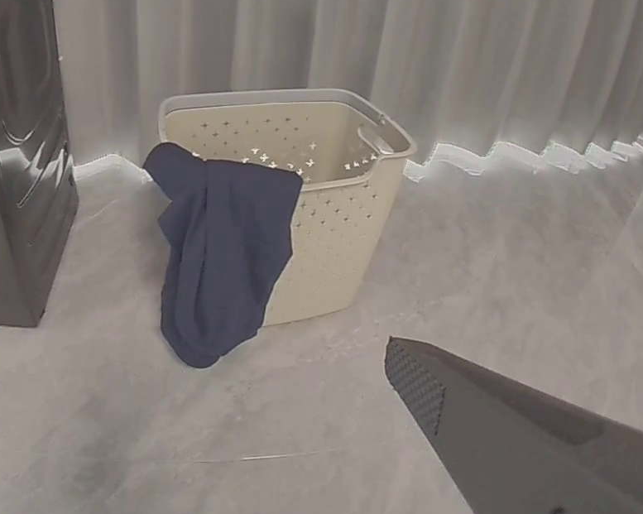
Operator: Give me the depth of the navy garment at [223, 247].
1: 110.3 centimetres
2: 54.6 centimetres
3: 27.0 centimetres
Robot: 2
Operator: Give me the depth of the beige laundry basket at [329, 156].
1: 173.7 centimetres
2: 44.0 centimetres
3: 22.1 centimetres
4: 87.4 centimetres
Robot: 4
Operator: Give me the depth of the surface at [34, 117].
1: 25.6 centimetres
2: 56.1 centimetres
3: 123.0 centimetres
4: 269.8 centimetres
Robot: 2
Operator: Give me the depth of the surface at [222, 177].
1: 78.9 centimetres
2: 51.3 centimetres
Robot: 2
Operator: Give me the depth of the surface at [80, 243].
1: 84.7 centimetres
2: 39.5 centimetres
3: 181.7 centimetres
4: 389.8 centimetres
Robot: 1
